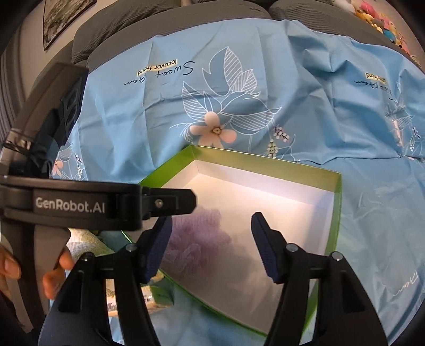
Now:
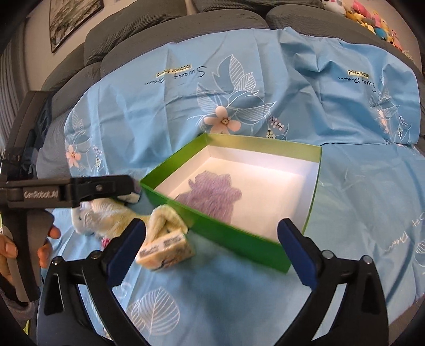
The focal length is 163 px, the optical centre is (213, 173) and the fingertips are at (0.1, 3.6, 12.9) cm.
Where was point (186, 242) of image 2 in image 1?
[156, 304]
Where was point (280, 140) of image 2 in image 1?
[287, 160]
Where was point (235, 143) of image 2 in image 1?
[229, 160]
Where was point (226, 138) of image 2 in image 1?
[218, 153]
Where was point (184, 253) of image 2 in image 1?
[156, 309]
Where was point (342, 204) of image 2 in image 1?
[356, 243]
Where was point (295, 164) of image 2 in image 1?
[304, 192]
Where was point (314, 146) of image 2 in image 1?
[331, 172]
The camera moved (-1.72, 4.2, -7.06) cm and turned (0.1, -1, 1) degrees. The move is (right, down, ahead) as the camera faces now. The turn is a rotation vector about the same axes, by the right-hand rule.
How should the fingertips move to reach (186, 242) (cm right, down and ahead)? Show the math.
Match in image 1: (156, 304)
Lens distortion: too large to triangulate
Estimated depth: about 18.2 cm
Right of the camera: about -3.3 cm
Down from the camera: about 8.3 cm
Offset = (right, down, depth) - fingertips = (-3.3, 8.3, 18.2) - (0.1, 3.6, 12.9) = (-3.4, 4.7, 5.3) cm
Between the fingers? no
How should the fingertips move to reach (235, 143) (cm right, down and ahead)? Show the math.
Match in image 1: (229, 160)
Lens distortion: small
Corrected for the turn = (229, 160) rotated by (-0.1, 1, -1) degrees = (232, 160)
Disparity in y = 160 - 143 = 17 px
Pixels from centre = 160 - 173 = -13 px
Depth = (focal length * move down - pixels from centre * move ahead) / disparity = (163 * 4.2 - (-13) * (-7.06)) / 17 = (684.6 - 91.78) / 17 = 592.82 / 17 = 34.9 cm
Right of the camera: about 4.8 cm
Down from the camera: about -6.6 cm
Offset = (right, down, depth) - fingertips = (4.8, -6.6, 34.9) - (0.1, 3.6, 12.9) = (4.7, -10.2, 22.0) cm
Between the fingers? no
